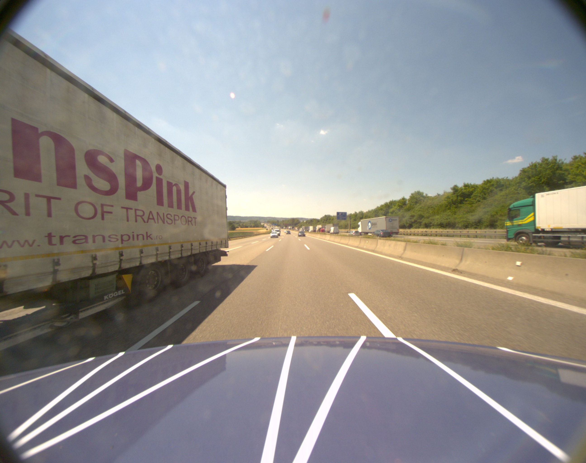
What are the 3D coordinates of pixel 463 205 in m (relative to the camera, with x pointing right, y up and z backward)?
(39.28, 6.54, -47.76)

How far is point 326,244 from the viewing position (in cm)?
2426

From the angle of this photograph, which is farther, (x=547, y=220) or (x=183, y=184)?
(x=547, y=220)

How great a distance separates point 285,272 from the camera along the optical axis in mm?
8500

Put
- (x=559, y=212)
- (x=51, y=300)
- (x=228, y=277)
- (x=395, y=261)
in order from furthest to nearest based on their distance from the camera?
(x=559, y=212)
(x=395, y=261)
(x=228, y=277)
(x=51, y=300)

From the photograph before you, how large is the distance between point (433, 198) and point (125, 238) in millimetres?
83022

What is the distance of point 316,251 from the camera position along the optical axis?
1609 centimetres

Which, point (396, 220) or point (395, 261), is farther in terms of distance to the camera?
point (396, 220)

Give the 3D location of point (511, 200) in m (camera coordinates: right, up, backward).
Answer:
(39.70, 6.13, -37.67)

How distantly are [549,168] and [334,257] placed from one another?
47802 mm

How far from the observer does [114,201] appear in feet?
12.6

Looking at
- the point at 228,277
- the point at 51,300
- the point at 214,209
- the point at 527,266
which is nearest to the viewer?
the point at 51,300

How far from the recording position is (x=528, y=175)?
37194 millimetres

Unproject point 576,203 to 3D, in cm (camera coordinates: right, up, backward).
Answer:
(1790, 191, -1306)

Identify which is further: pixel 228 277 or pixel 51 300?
pixel 228 277

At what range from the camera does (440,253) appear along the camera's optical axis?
7.99 metres

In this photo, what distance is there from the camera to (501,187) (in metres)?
42.5

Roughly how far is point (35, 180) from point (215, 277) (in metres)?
5.75

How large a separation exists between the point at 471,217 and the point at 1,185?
55.4 metres

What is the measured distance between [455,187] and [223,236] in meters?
60.2

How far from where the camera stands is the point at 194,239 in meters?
6.84

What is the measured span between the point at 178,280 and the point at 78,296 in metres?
2.35

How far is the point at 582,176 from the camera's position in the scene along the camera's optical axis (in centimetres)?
3000
